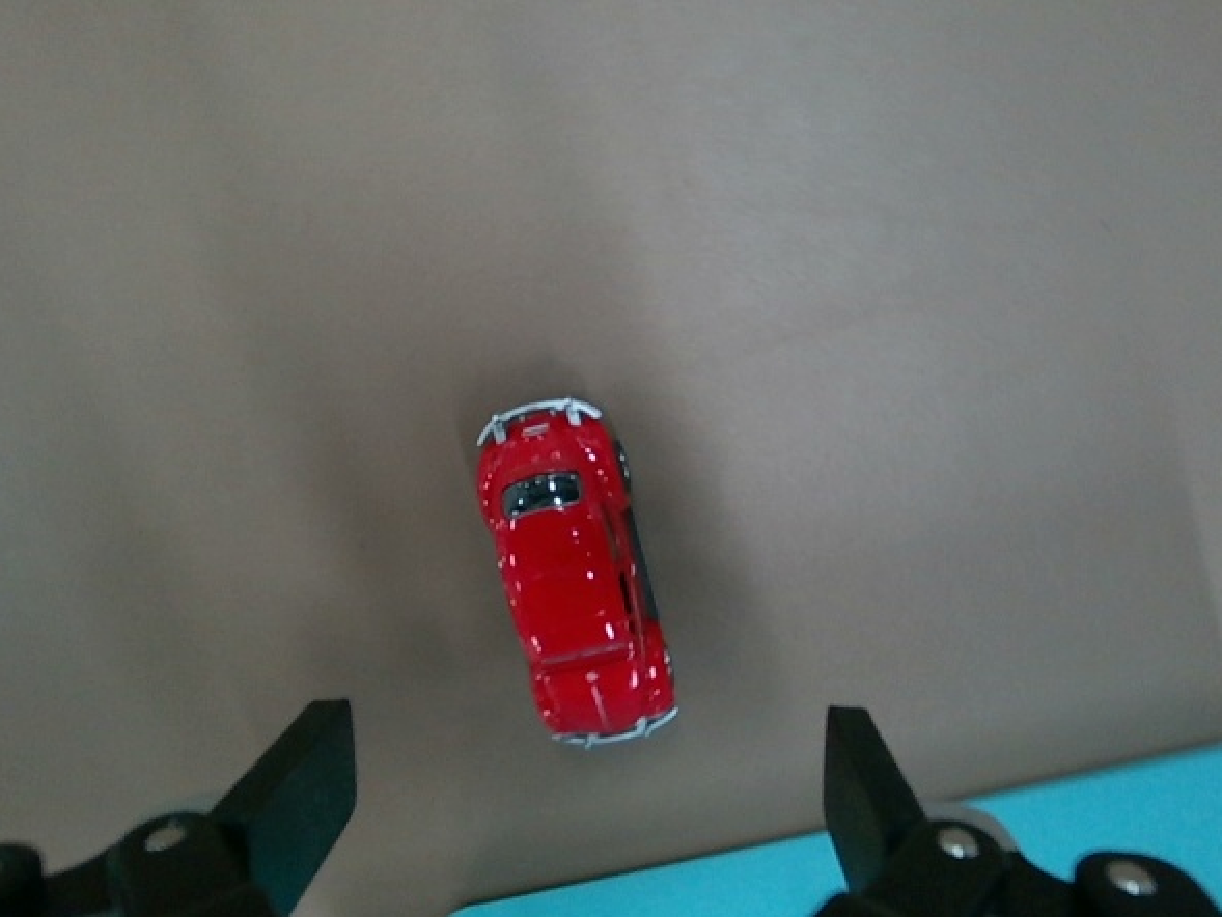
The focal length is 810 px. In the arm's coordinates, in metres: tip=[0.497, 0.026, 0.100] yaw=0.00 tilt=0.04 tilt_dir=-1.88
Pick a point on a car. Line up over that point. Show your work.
Car: at (554, 474)
Going straight down, the gripper lands at: (615, 592)
Error right in the image ≈ -0.017 m
Error up in the image ≈ 0.037 m
Image right, in the arm's axes = (cos(yaw), sin(yaw)) = (cos(0.00), sin(0.00)) = (1.000, 0.000)
Image up, in the arm's axes = (-sin(yaw), cos(yaw)) = (0.000, 1.000)
Move = error right × image right + error up × image up = -0.017 × (1.000, 0.000) + 0.037 × (0.000, 1.000) = (-0.017, 0.037) m
Target = tip + move = (0.497, 0.026) + (-0.017, 0.037) = (0.480, 0.063) m
Length of the move = √((-0.017)² + 0.037²) = 0.041 m
Lined up before moving (within 0.02 m)? 0.041 ≥ 0.02, so no
